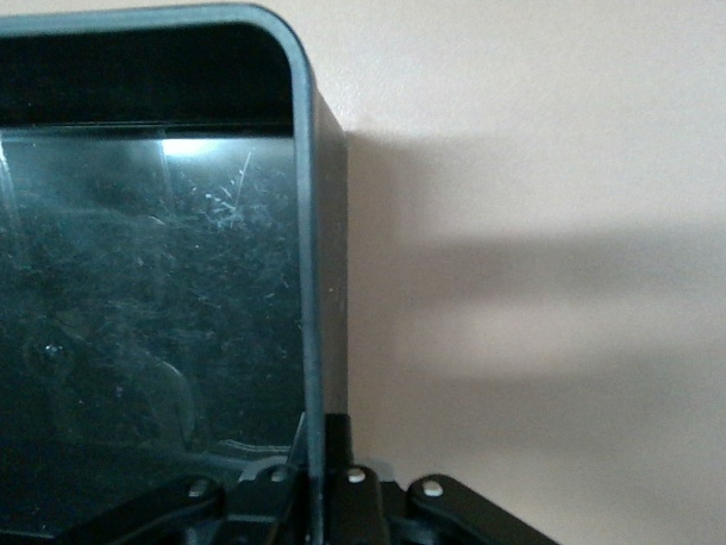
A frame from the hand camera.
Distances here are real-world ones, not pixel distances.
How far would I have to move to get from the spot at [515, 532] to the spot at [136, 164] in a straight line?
Roughly 211 mm.
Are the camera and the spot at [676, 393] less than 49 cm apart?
Yes.
